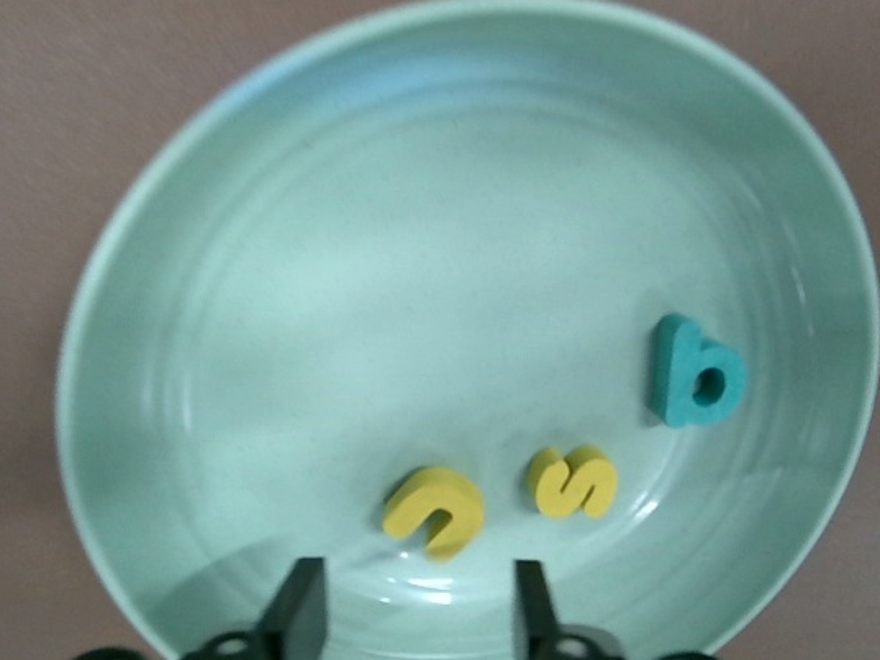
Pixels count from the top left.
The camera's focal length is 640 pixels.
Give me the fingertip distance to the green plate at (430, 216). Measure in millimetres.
96
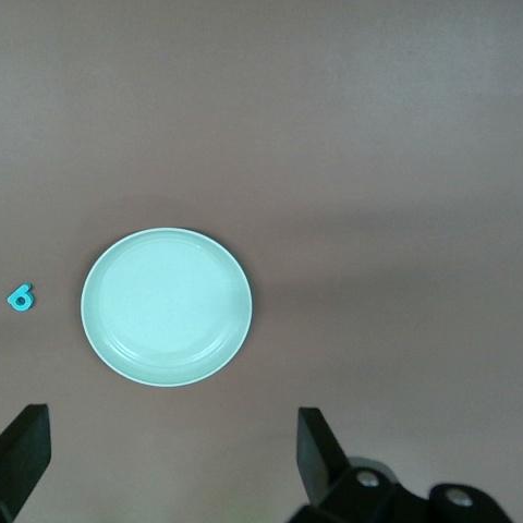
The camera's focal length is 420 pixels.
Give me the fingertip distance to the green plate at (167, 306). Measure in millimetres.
349
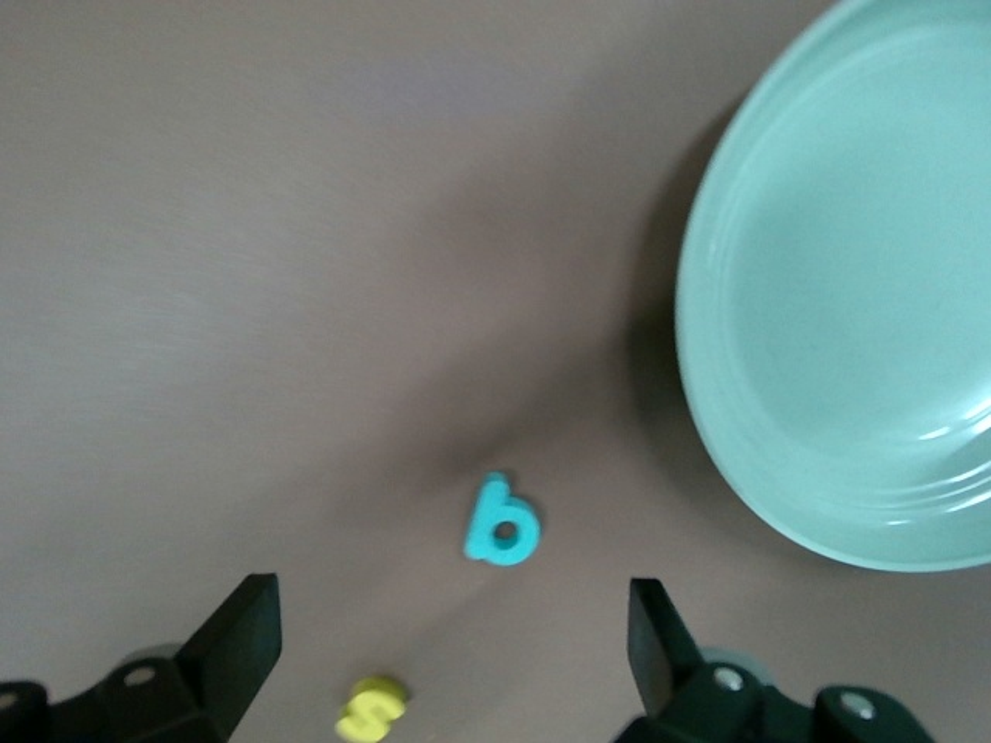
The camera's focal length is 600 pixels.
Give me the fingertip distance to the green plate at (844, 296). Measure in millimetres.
163
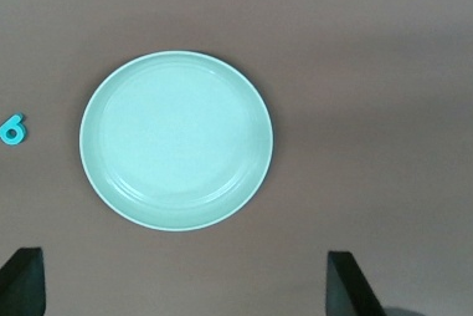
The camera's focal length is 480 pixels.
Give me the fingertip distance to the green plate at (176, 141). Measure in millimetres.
353
